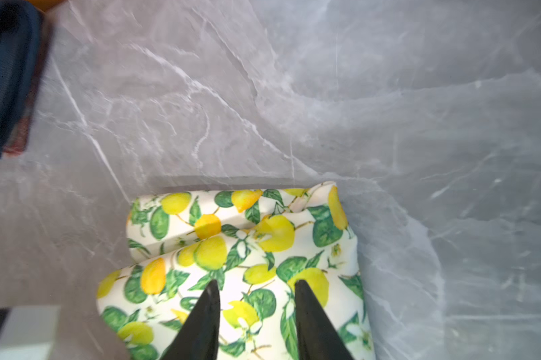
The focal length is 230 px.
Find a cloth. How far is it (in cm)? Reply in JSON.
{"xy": [254, 239], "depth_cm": 14.1}
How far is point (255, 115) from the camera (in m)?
0.194
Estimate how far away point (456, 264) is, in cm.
12.7
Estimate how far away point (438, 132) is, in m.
0.141
